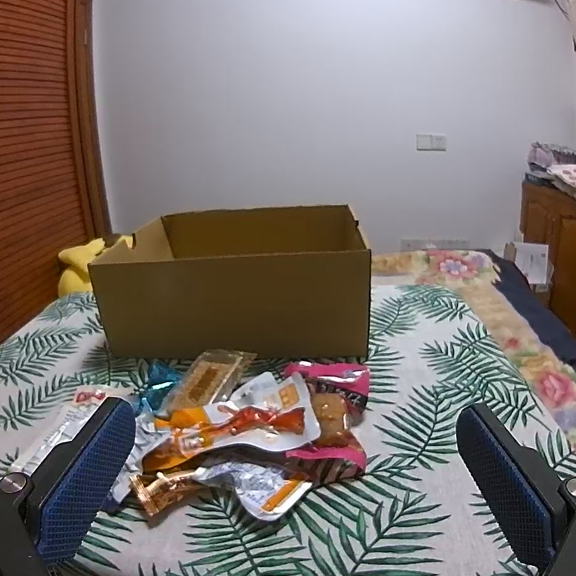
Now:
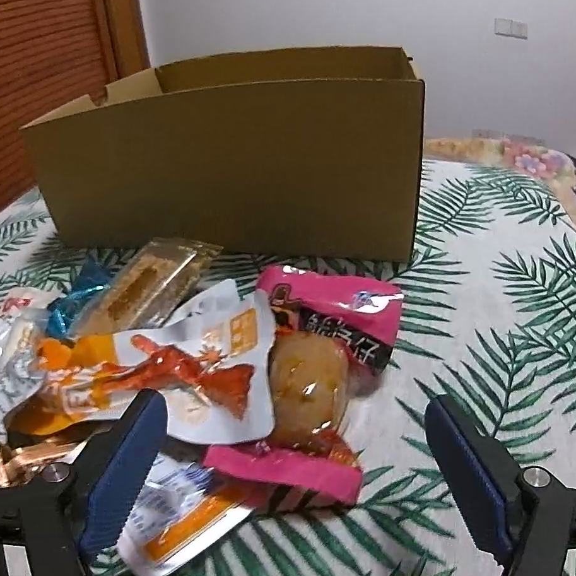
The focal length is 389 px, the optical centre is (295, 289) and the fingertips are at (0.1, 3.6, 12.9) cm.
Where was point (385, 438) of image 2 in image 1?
[372, 442]
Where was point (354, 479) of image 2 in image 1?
[362, 457]
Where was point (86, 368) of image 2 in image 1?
[186, 428]
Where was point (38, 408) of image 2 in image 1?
[153, 456]
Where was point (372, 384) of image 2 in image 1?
[359, 419]
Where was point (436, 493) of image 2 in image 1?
[406, 462]
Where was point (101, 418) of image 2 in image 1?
[210, 451]
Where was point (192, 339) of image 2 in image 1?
[258, 403]
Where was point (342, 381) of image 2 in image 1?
[346, 415]
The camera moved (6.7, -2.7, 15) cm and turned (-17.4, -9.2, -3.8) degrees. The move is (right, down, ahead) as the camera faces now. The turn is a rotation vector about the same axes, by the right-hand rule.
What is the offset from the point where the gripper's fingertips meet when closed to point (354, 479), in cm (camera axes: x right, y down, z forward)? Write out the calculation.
Match in image 1: (362, 457)
Lens distortion: large, but it mostly cancels out here
Corrected for the turn = (362, 457) rotated by (17.4, 9.2, 3.8) degrees = (414, 339)
Shift in y = 339 - 479 = -140 px
Pixels from centre = 339 - 289 = 50 px
Depth = (focal length × move down - pixels from centre × move ahead) / shift = (389 × (-2.7) - 50 × 15) / (-140) = (-1050.3 - 750) / (-140) = -1800.3 / (-140) = 12.9 cm
Right of the camera ≈ 2.2 cm
Down from the camera ≈ 7.0 cm
Offset = (right, down, depth) - fingertips = (2.2, 7.0, 12.9) - (0.1, 3.6, 12.9) = (2.1, 3.4, 0.0) cm
Would the fingertips close on that exact spot? no
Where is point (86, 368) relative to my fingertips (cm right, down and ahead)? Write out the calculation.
Match in image 1: (186, 428)
Lens distortion: too large to triangulate
Estimated depth ≈ 17.8 cm
Right of the camera ≈ -10.8 cm
Down from the camera ≈ 4.1 cm
Offset = (right, down, depth) - fingertips = (-10.8, 4.1, 17.8) - (0.1, 3.6, 12.9) = (-10.9, 0.5, 4.9) cm
Would the fingertips close on that exact spot? no
